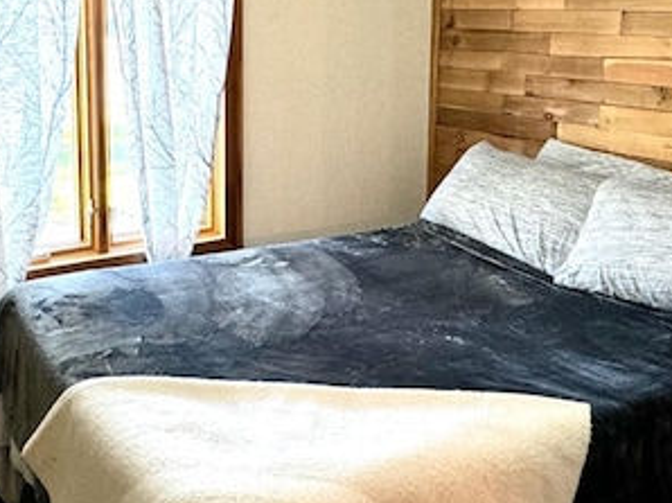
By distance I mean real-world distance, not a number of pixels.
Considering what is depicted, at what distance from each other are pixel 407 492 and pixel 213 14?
1.91m

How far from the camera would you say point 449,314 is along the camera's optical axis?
2375 mm

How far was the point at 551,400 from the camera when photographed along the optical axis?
6.12ft

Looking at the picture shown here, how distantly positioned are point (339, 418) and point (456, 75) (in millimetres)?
2191

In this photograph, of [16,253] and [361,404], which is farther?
[16,253]

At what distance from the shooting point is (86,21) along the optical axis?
2.85 meters

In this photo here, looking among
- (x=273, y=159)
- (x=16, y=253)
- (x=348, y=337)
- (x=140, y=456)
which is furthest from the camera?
(x=273, y=159)

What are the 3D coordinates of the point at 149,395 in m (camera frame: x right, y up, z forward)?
(-0.38, -0.29, 1.85)

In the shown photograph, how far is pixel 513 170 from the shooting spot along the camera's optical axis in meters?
3.00

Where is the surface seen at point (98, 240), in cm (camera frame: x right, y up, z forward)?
(-82, 4, 306)

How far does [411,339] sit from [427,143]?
1.75m

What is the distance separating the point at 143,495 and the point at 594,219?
5.31ft

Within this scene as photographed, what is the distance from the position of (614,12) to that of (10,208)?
6.95 feet

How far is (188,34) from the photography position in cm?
291

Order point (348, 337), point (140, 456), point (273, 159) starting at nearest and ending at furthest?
point (140, 456), point (348, 337), point (273, 159)

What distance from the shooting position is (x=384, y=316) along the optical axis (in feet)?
7.69

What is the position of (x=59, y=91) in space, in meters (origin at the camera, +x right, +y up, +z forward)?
(-0.86, 0.50, 2.71)

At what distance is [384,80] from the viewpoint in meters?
3.57

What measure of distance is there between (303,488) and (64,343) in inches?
32.9

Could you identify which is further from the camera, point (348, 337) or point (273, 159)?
point (273, 159)

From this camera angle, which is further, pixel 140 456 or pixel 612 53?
pixel 612 53

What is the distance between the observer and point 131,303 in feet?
7.69

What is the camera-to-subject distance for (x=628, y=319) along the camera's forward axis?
2332 mm
